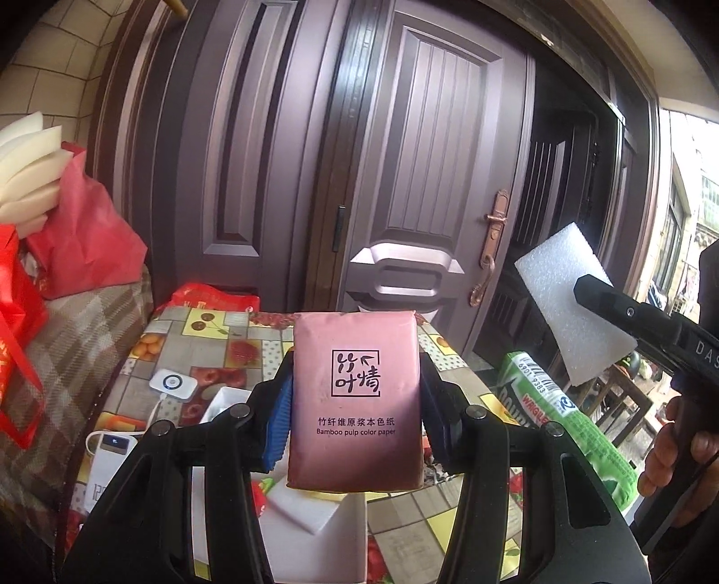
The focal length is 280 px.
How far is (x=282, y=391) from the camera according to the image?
0.088 metres

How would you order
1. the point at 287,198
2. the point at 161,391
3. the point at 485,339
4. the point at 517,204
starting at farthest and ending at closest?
the point at 485,339 → the point at 517,204 → the point at 287,198 → the point at 161,391

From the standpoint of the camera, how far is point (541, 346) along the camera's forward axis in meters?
1.663

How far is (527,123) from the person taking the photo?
2.950 ft

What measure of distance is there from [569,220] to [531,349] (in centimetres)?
97.1

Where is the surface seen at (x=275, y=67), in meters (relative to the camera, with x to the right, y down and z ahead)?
(-0.265, -0.749, 0.660)

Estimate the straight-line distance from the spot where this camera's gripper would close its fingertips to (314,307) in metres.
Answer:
0.801

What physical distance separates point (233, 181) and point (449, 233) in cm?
84.2

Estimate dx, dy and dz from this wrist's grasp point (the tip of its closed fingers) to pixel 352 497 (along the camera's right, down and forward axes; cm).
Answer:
(-0.3, 24.7, 17.7)

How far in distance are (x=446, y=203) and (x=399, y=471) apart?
3.502 feet

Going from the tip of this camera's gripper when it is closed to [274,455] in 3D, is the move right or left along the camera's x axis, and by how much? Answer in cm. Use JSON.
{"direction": "left", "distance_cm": 2.4}

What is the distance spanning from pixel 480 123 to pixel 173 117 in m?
1.127

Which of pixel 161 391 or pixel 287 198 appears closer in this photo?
pixel 161 391

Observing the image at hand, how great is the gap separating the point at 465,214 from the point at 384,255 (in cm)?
38.8

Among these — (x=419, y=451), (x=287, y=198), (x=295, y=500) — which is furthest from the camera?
(x=287, y=198)

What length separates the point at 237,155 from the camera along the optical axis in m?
0.772

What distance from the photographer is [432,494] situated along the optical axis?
0.343 meters

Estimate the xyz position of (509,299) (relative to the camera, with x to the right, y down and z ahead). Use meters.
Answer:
(1.165, 0.046, 1.854)

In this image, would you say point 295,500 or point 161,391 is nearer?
point 295,500

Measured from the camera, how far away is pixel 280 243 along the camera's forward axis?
922 millimetres

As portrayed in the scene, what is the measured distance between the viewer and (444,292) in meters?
1.177

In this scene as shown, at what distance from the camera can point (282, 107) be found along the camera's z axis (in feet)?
2.392

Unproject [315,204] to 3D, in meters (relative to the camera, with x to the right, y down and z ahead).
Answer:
(-0.117, -0.261, 0.776)

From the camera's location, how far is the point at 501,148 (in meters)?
0.945

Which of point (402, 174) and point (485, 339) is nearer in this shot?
point (402, 174)

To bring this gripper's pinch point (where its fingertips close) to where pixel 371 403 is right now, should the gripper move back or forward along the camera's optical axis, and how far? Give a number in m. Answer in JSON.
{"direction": "back", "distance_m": 0.038}
